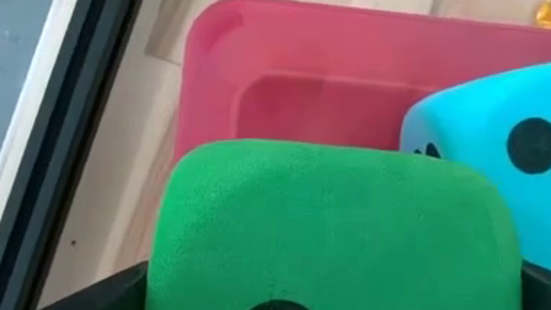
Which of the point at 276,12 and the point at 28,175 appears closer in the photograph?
the point at 276,12

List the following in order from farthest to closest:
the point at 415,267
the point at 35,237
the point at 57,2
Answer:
1. the point at 57,2
2. the point at 35,237
3. the point at 415,267

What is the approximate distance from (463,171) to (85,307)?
0.076m

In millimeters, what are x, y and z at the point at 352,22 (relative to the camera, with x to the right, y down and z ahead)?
(28, -48, 176)

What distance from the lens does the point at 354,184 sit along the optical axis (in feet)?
0.303

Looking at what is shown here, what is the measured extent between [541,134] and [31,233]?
0.210m

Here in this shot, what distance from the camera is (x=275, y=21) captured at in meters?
0.173

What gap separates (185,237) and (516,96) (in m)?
0.111

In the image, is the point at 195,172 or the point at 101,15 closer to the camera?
the point at 195,172

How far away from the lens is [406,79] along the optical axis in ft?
0.577

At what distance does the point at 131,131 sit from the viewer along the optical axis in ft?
0.762

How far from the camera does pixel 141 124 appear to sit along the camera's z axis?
232mm

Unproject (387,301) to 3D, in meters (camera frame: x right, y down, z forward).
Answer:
(0.022, 0.028, 0.088)

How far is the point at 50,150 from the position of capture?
218 millimetres

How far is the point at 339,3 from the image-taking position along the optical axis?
23.5cm

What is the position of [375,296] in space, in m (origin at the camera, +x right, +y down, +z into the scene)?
(0.019, 0.027, 0.088)

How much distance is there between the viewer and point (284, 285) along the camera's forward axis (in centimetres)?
8.9

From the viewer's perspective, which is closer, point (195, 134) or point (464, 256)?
point (464, 256)

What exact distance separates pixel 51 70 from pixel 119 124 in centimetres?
3.8

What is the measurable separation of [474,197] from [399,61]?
94mm

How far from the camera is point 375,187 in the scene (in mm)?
92

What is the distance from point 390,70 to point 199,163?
0.104 metres

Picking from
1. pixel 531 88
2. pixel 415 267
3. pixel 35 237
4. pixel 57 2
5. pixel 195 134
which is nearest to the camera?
pixel 415 267
